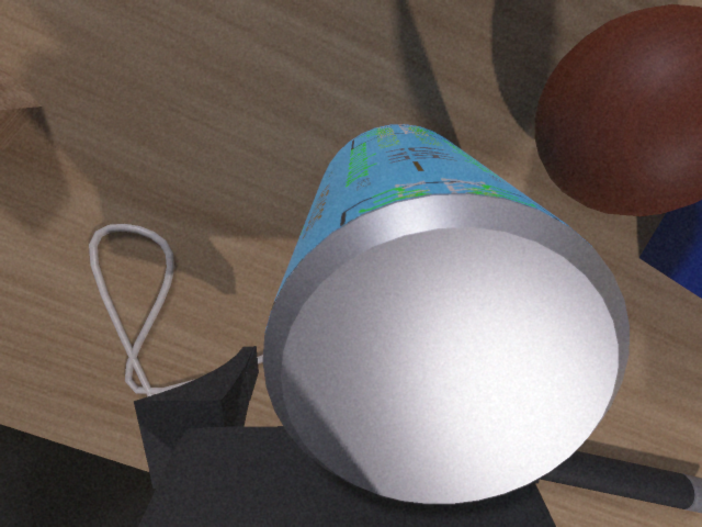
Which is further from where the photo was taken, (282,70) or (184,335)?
(184,335)

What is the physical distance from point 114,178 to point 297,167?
0.258 ft

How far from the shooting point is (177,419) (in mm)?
135

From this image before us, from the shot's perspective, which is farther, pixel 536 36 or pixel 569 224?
pixel 569 224

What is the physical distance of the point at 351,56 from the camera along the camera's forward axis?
0.17 m

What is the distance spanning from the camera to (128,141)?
182mm

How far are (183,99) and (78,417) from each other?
0.18 metres

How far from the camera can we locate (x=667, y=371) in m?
0.22

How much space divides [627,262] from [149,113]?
0.21 metres

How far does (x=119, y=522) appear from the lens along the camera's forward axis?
0.46 meters

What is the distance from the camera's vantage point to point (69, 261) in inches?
8.02

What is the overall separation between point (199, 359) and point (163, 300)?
0.120ft

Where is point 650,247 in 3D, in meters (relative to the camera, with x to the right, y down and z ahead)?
(0.130, -0.007, 0.192)

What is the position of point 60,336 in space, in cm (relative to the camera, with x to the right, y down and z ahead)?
(-14.4, 3.6, 22.0)

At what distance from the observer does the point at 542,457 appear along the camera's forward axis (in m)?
0.08

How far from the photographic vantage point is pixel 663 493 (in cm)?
22.8

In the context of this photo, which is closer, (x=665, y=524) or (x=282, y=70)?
(x=282, y=70)
